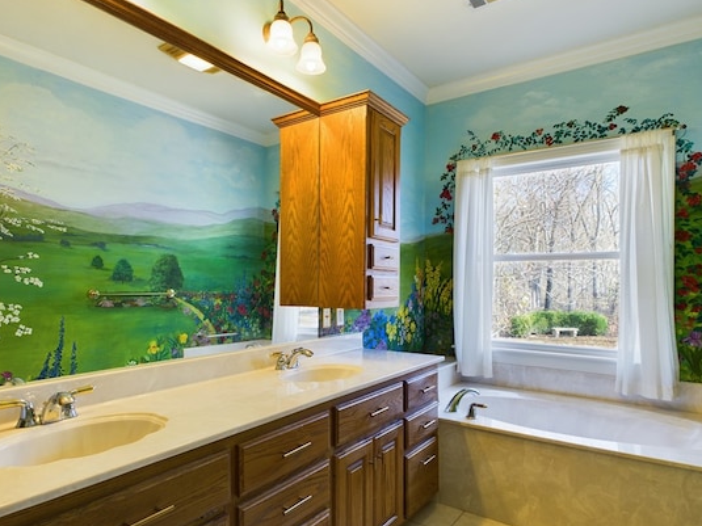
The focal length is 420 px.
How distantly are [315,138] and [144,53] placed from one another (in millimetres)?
954

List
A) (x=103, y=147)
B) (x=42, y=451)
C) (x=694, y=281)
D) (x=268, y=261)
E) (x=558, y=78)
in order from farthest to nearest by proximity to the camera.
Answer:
(x=558, y=78)
(x=694, y=281)
(x=268, y=261)
(x=103, y=147)
(x=42, y=451)

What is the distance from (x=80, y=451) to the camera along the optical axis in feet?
3.92

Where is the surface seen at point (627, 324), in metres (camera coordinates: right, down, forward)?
(1.72, 0.38, 2.62)

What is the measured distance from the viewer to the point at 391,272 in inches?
95.0

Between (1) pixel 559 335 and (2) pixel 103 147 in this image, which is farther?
(1) pixel 559 335

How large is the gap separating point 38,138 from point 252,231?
87 cm

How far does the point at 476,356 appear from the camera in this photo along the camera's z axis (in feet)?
10.1

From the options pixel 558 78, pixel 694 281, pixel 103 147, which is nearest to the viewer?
pixel 103 147

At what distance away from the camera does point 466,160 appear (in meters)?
3.23

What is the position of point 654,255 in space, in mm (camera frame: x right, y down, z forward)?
(1822, -47, 2539)

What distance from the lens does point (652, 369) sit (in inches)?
99.4

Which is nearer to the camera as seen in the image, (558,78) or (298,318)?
(298,318)

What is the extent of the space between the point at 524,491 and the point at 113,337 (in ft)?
7.07

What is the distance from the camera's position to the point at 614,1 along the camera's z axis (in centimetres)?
237

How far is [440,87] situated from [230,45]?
6.56 feet

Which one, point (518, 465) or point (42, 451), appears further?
point (518, 465)

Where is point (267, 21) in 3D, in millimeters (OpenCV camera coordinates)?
(-414, -1186, 2051)

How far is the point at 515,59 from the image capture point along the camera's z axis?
2.98 metres

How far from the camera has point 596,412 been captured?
264cm

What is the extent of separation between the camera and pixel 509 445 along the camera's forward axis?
7.55ft

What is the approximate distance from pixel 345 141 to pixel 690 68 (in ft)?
7.19

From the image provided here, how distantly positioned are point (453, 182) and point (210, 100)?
213 centimetres
